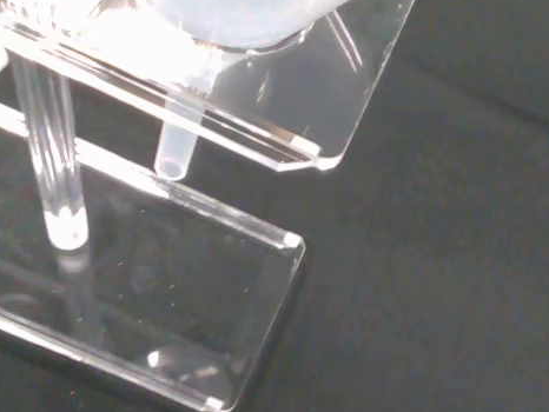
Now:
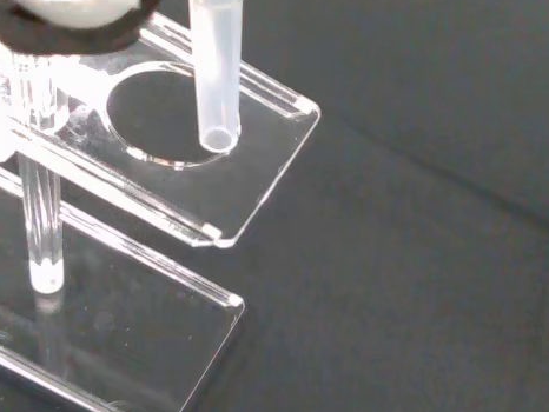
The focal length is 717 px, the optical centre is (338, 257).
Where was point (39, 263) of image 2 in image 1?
[56, 213]
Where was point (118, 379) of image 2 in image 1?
[166, 346]
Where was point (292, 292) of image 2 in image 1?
[360, 226]
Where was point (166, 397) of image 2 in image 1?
[228, 362]
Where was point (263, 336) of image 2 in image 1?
[331, 281]
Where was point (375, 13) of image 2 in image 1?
out of view
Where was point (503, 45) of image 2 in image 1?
out of view
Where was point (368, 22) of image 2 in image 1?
out of view
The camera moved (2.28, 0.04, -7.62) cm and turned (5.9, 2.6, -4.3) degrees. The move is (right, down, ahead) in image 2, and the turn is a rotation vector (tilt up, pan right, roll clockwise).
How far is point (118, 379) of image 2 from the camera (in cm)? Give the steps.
Same point in image 1: (166, 346)
Lens distortion: small
With the camera's turn undone = (166, 346) rotated by (-5.9, -2.6, 4.3) degrees = (119, 409)
Disparity in y = 409 - 379 = 30 px
Pixels from centre = 409 - 257 = 152 px
Depth = (focal length × move down - pixels from centre × move ahead) / disparity = (717 × 0.04 - 152 × (-7.62)) / 30 = (28.68 - (-1158.24)) / 30 = 1186.92 / 30 = 39.6 cm
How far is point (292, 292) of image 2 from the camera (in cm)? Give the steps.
Same point in image 1: (360, 226)
Lens distortion: small
With the camera's turn undone = (360, 226) rotated by (-5.9, -2.6, 4.3) degrees = (327, 300)
Disparity in x = 327 - 292 = 35 px
Pixels from centre = 327 - 338 = -11 px
Depth = (focal length × move right - pixels from centre × move ahead) / disparity = (717 × 2.28 - (-11) × (-7.62)) / 35 = (1634.76 - 83.82) / 35 = 1550.94 / 35 = 44.3 cm
